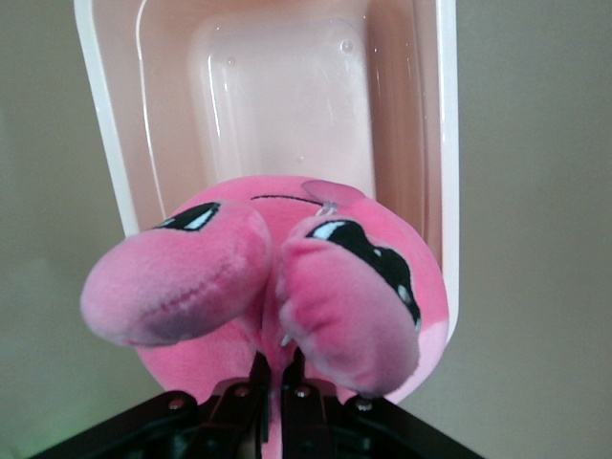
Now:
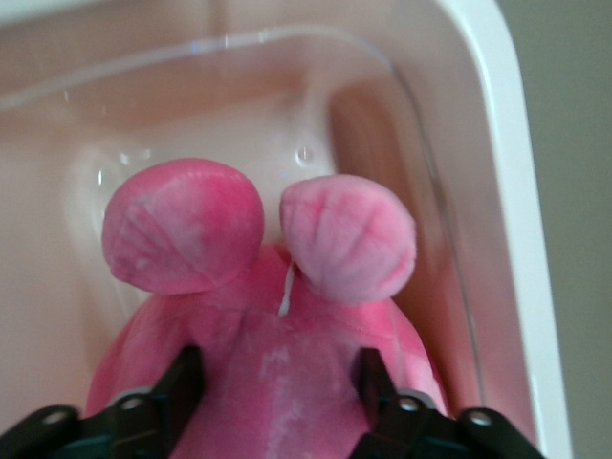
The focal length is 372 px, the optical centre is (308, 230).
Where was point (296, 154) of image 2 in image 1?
[341, 46]
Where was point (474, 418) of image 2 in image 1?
on the gripper
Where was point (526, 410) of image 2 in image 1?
[441, 154]
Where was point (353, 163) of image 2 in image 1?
[378, 53]
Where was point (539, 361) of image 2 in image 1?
[449, 123]
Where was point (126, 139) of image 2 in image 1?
[231, 18]
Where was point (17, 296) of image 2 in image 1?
[163, 100]
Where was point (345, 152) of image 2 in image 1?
[374, 45]
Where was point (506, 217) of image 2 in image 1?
[440, 40]
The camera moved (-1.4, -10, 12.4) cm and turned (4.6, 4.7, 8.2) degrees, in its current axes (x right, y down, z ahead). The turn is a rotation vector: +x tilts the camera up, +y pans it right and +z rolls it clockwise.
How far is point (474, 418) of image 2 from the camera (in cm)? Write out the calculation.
Match in image 1: it moves with the camera, so can't triangulate
Depth ~ 10.2 cm
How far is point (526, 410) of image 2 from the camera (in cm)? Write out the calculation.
Match in image 1: (441, 154)
Lens distortion: small
Without the rotation = (441, 154) rotated by (-4.6, -4.7, -8.2) degrees = (396, 171)
Shift in y = 171 - 410 = -239 px
Pixels from centre = 171 - 230 = -59 px
Depth = (focal length * move down - pixels from centre * move ahead) / shift = (372 * (-10) - (-59) * 12.4) / (-239) = (-3720 - (-731.6)) / (-239) = -2988.4 / (-239) = 12.5 cm
